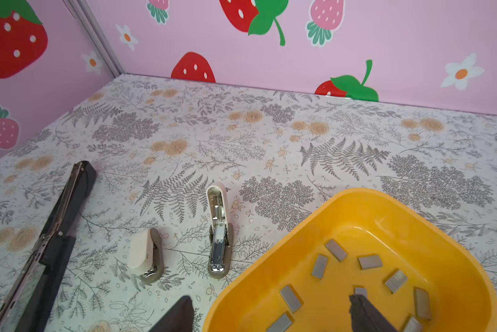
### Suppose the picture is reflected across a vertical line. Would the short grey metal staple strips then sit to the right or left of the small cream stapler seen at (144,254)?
left

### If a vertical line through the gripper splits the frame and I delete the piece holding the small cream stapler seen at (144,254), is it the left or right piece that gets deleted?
left

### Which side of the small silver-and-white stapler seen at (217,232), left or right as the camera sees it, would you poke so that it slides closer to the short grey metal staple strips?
left

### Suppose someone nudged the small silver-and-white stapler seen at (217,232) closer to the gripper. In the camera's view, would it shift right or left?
right

